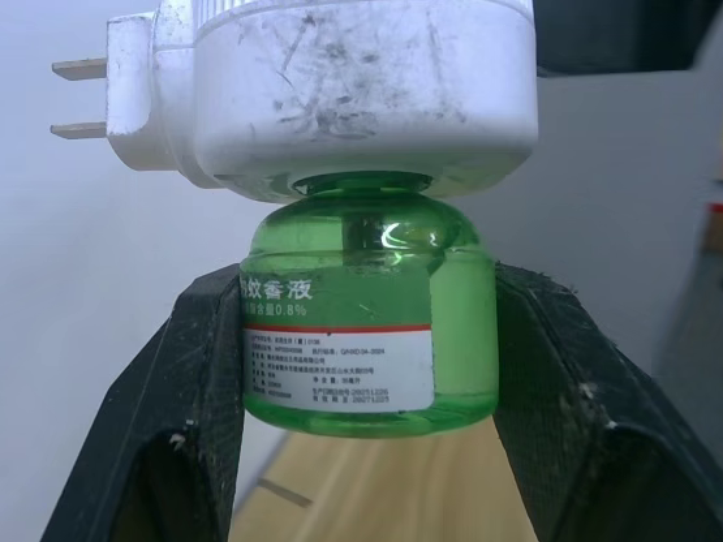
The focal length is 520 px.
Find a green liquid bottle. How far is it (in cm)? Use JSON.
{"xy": [361, 314], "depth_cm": 7.0}
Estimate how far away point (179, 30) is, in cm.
7.5
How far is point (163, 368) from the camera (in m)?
0.066
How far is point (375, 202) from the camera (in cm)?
7.4
